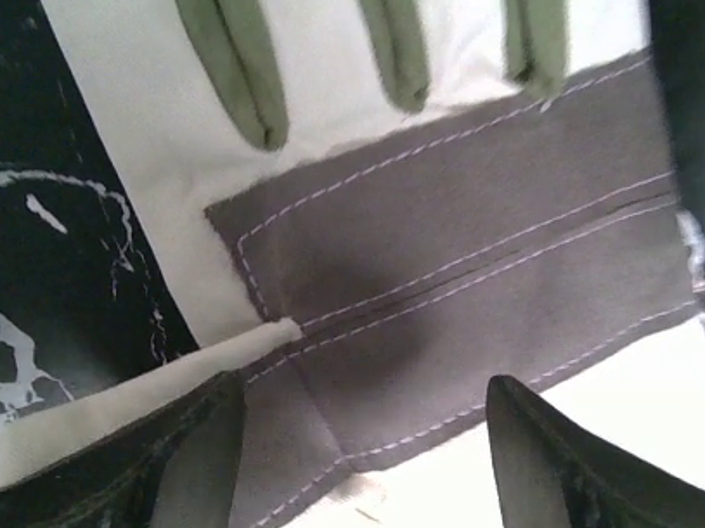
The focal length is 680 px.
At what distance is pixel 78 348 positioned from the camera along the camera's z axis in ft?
0.543

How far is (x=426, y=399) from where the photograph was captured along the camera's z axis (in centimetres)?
17.3

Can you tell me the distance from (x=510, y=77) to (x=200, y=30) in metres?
0.073

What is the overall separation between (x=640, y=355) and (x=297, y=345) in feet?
0.329

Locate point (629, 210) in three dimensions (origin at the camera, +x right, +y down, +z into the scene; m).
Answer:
(0.074, -0.014, 0.180)

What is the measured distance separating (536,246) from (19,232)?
12.6 centimetres

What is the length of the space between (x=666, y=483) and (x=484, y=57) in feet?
0.361

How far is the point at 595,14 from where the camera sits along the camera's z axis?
0.164 m

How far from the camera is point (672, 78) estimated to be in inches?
7.32

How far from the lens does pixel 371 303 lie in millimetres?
169

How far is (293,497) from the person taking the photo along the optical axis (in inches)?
6.46

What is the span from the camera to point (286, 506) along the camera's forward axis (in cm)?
16.3

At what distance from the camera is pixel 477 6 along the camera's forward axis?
158mm

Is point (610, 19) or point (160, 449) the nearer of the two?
point (160, 449)

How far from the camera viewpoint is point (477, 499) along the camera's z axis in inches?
7.29

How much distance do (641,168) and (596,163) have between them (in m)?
0.013

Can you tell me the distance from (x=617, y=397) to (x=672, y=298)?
32 mm

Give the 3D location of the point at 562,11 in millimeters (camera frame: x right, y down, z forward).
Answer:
(50, -60, 162)

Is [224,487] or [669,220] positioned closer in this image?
[224,487]

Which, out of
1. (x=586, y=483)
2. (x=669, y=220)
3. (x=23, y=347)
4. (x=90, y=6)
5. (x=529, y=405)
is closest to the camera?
(x=586, y=483)

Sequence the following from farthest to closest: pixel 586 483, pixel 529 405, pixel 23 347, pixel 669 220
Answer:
pixel 669 220 > pixel 23 347 > pixel 529 405 > pixel 586 483

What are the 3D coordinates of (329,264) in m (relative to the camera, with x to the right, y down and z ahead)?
(-0.005, 0.000, 0.165)
